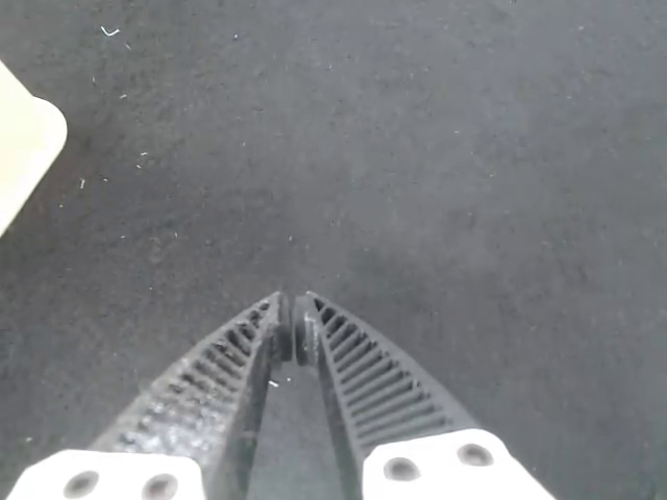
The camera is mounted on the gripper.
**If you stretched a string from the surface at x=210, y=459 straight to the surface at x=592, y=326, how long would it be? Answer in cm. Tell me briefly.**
Going straight from the surface at x=210, y=459 to the surface at x=592, y=326 covers 13.5 centimeters.

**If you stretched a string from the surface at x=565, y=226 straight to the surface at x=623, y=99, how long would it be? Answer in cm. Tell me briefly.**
Going straight from the surface at x=565, y=226 to the surface at x=623, y=99 covers 6.5 centimeters.

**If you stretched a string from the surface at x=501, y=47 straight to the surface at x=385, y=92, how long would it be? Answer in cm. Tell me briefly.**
Going straight from the surface at x=501, y=47 to the surface at x=385, y=92 covers 5.5 centimeters.

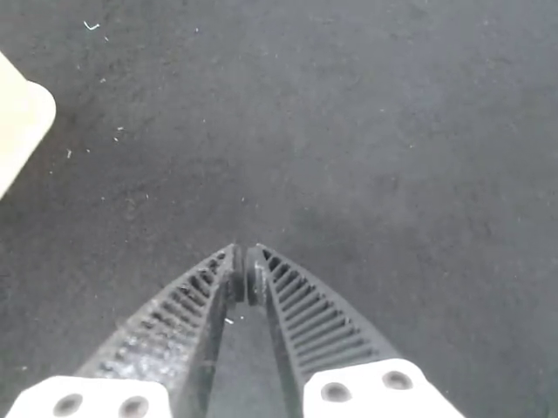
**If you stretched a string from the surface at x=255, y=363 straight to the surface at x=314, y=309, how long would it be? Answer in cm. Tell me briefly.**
Going straight from the surface at x=255, y=363 to the surface at x=314, y=309 covers 6.2 centimeters.

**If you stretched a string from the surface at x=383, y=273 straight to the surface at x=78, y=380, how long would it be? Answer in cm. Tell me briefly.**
Going straight from the surface at x=383, y=273 to the surface at x=78, y=380 covers 11.7 centimeters.

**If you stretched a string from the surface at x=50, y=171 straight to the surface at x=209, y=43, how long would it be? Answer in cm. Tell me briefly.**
Going straight from the surface at x=50, y=171 to the surface at x=209, y=43 covers 9.8 centimeters.

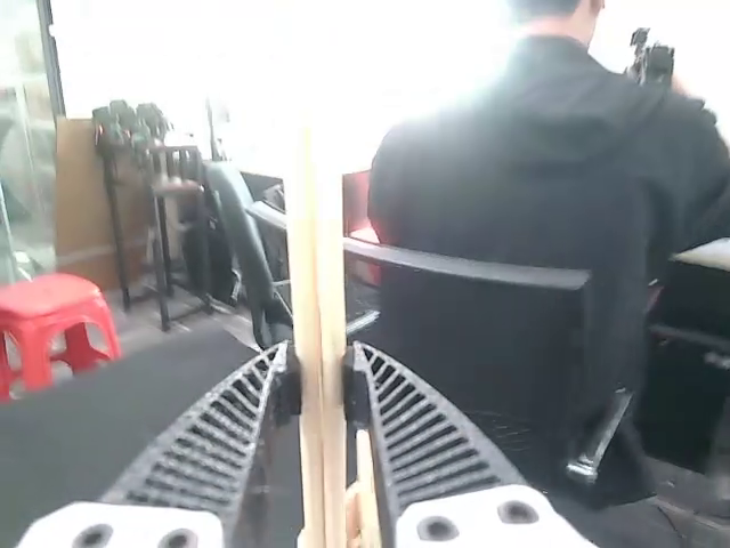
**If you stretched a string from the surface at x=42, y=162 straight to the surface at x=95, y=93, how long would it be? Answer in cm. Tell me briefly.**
Going straight from the surface at x=42, y=162 to the surface at x=95, y=93 covers 44.5 centimeters.

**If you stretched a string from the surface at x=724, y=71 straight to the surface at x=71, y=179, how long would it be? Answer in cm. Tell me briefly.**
Going straight from the surface at x=724, y=71 to the surface at x=71, y=179 covers 238.8 centimeters.

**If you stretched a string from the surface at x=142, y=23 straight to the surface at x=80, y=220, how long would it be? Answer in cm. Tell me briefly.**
Going straight from the surface at x=142, y=23 to the surface at x=80, y=220 covers 98.6 centimeters.

